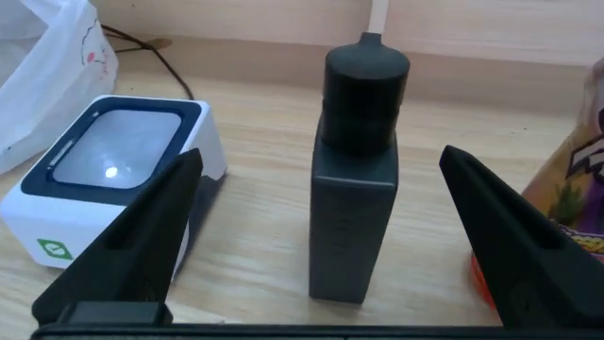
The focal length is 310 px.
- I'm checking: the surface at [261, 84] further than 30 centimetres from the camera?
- Yes
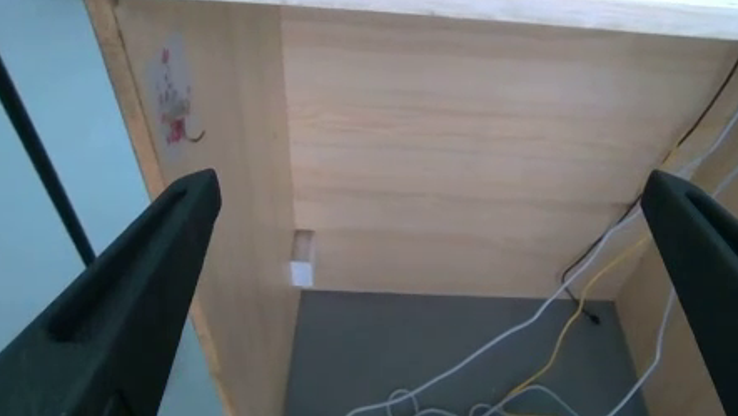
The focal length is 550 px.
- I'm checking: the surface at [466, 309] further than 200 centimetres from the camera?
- No
